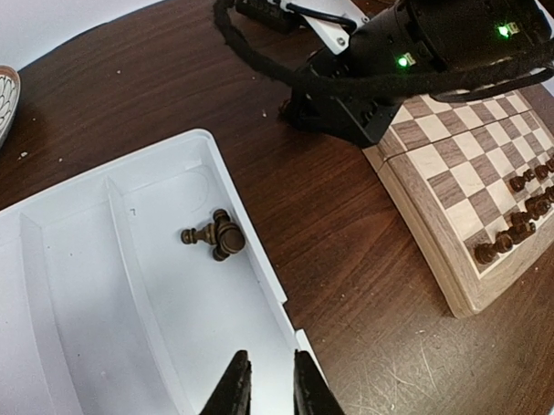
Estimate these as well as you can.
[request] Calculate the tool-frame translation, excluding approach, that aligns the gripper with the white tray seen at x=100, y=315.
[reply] left by 0.123 m, down by 0.062 m
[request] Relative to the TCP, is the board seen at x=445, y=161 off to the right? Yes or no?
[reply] yes
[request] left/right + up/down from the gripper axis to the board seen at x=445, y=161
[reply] right by 0.152 m, up by 0.023 m
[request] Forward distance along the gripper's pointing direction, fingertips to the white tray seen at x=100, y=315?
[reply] ~0.074 m
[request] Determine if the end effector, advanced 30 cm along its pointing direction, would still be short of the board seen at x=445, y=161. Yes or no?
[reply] no
